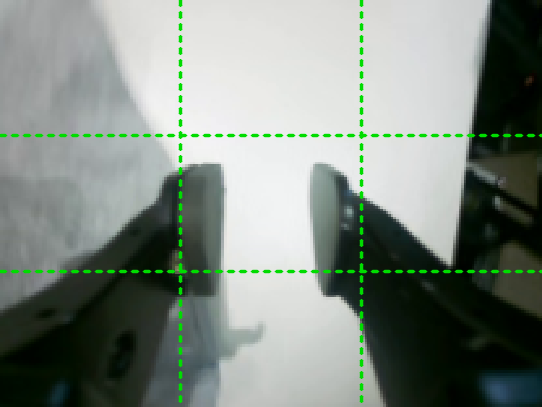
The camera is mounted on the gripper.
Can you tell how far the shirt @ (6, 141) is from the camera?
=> Approximately 18.4 cm
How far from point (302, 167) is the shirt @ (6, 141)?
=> Approximately 20.0 cm
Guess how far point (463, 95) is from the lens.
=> Approximately 37.2 cm
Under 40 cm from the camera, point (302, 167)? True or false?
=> True
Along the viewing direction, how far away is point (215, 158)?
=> Approximately 23.4 cm
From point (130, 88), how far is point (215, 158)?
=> Approximately 7.1 cm
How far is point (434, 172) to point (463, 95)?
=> Approximately 11.3 cm
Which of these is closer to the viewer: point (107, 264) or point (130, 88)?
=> Point (107, 264)
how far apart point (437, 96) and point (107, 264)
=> Approximately 38.7 cm
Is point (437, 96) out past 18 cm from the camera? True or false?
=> True
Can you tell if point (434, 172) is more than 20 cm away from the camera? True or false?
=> True
